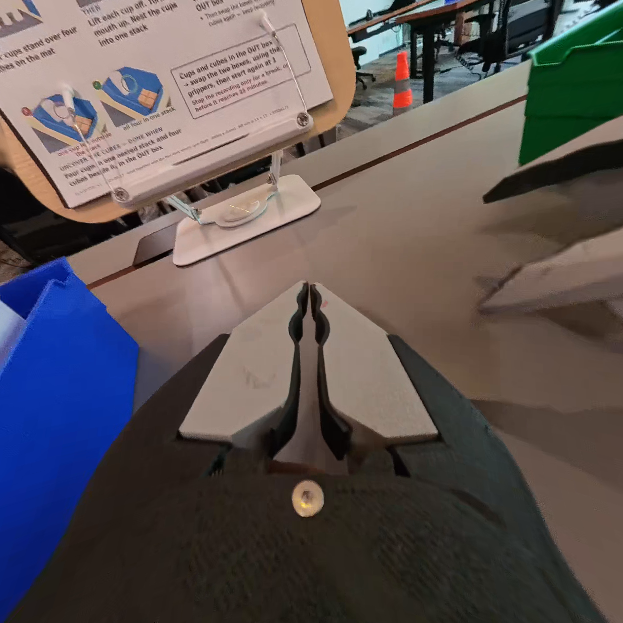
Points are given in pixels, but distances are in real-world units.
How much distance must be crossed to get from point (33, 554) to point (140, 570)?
135mm

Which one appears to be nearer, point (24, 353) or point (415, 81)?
point (24, 353)

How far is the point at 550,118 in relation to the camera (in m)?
0.264

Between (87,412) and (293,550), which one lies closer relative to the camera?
(293,550)

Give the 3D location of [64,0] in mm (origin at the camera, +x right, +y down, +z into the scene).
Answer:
(-199, -251, 216)

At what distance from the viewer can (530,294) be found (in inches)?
4.73

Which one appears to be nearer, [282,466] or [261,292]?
[282,466]

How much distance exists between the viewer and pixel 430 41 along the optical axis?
86.94 inches

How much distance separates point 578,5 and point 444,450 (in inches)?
225.48

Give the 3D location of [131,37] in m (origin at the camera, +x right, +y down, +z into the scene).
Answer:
(-0.155, -0.237, 0.232)

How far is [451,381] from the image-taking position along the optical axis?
0.173 m

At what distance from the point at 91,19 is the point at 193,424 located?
348mm

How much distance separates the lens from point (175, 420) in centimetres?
6.7

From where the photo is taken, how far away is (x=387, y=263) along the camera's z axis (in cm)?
26.3

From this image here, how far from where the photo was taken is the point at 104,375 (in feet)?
0.693

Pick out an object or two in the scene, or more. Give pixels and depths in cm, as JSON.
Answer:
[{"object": "paper stand", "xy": [246, 210], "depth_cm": 40.8}, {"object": "green bin", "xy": [578, 91], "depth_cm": 23.7}, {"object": "bench", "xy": [389, 252], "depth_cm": 27.4}]

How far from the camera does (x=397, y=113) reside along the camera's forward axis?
160.4 centimetres

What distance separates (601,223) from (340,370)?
0.286 m
